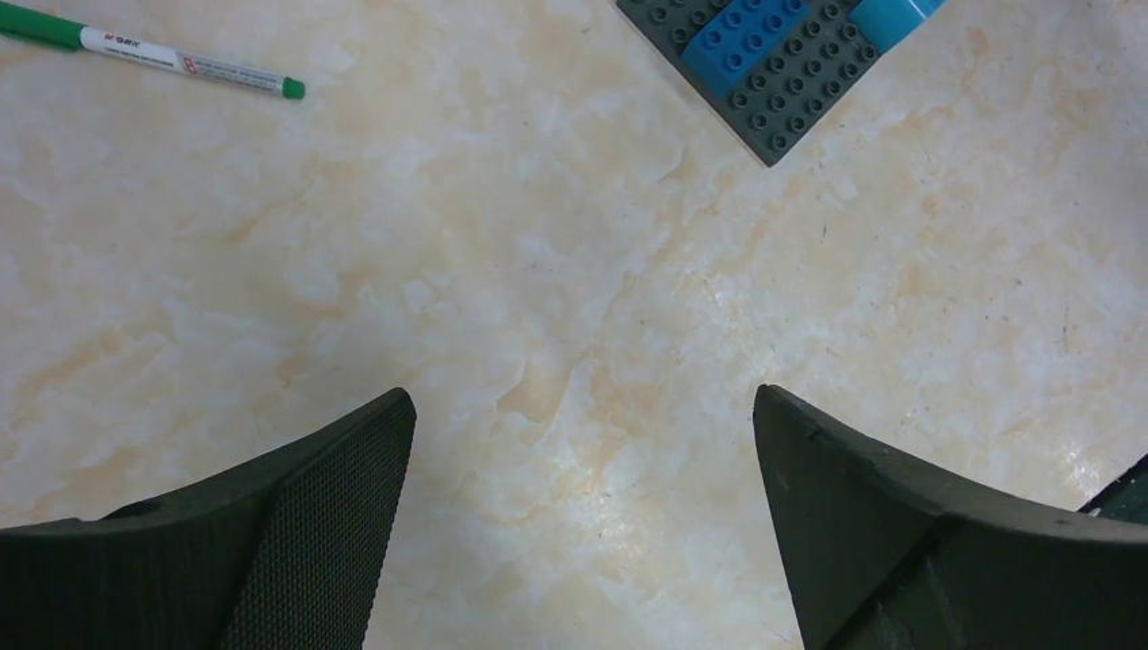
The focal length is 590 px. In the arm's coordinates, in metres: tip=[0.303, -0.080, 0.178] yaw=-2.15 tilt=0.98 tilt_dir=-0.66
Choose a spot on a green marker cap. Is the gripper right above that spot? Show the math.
Green marker cap: pixel (45, 27)
Spot straight below the gripper: (545, 394)
Error right in the image ≈ -0.240 m
Error up in the image ≈ 0.173 m
Image right, in the arm's axes = (cos(yaw), sin(yaw)) = (cos(-2.15), sin(-2.15)) = (-0.547, -0.837)
Image up, in the arm's axes = (-sin(yaw), cos(yaw)) = (0.837, -0.547)
Move = error right * image right + error up * image up = -0.240 * (-0.547, -0.837) + 0.173 * (0.837, -0.547) = (0.276, 0.106) m
Goal = tip + move = (0.303, -0.080) + (0.276, 0.106) = (0.579, 0.026) m
Distance to move = sqrt(0.276^2 + 0.106^2) = 0.296 m
Lined up (within 0.02 m)? 0.296 >= 0.02, so no
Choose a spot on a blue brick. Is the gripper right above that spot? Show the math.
Blue brick: pixel (752, 26)
Spot straight below the gripper: (545, 394)
Error right in the image ≈ 0.105 m
Error up in the image ≈ 0.194 m
Image right, in the arm's axes = (cos(yaw), sin(yaw)) = (cos(-2.15), sin(-2.15)) = (-0.547, -0.837)
Image up, in the arm's axes = (-sin(yaw), cos(yaw)) = (0.837, -0.547)
Move = error right * image right + error up * image up = 0.105 * (-0.547, -0.837) + 0.194 * (0.837, -0.547) = (0.105, -0.194) m
Goal = tip + move = (0.303, -0.080) + (0.105, -0.194) = (0.408, -0.274) m
Distance to move = sqrt(0.105^2 + (-0.194)^2) = 0.221 m
Lined up (within 0.02 m)? 0.221 >= 0.02, so no
